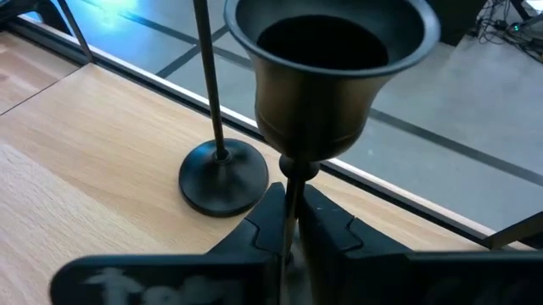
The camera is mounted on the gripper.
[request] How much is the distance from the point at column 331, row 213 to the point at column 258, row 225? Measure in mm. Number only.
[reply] 21
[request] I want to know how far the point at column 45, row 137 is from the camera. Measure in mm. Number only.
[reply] 233
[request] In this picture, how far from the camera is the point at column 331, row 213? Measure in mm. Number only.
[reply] 78
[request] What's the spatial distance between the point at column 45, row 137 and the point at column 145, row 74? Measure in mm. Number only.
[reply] 133
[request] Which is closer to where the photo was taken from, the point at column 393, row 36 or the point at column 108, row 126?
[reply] point at column 393, row 36
